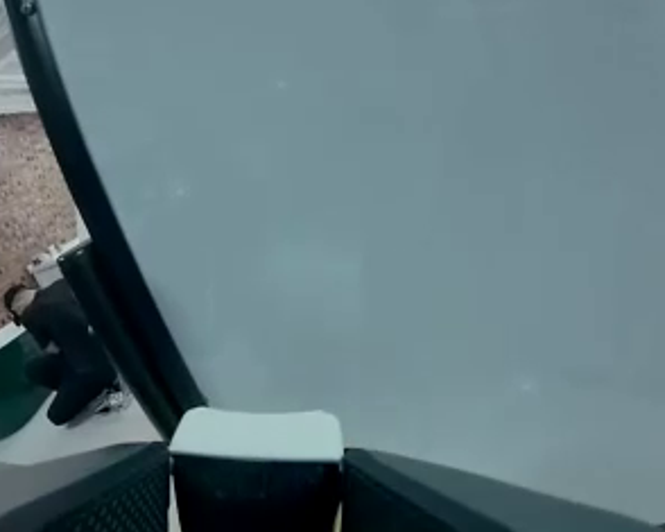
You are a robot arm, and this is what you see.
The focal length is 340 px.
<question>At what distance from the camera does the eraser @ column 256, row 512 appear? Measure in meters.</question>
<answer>Roughly 0.076 m</answer>
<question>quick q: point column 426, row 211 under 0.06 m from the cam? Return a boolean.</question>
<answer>False</answer>
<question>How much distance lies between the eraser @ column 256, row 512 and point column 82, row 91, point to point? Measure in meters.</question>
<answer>Roughly 0.161 m</answer>
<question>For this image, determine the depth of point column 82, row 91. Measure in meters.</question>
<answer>Roughly 0.105 m</answer>
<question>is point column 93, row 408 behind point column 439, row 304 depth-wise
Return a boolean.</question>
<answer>True</answer>
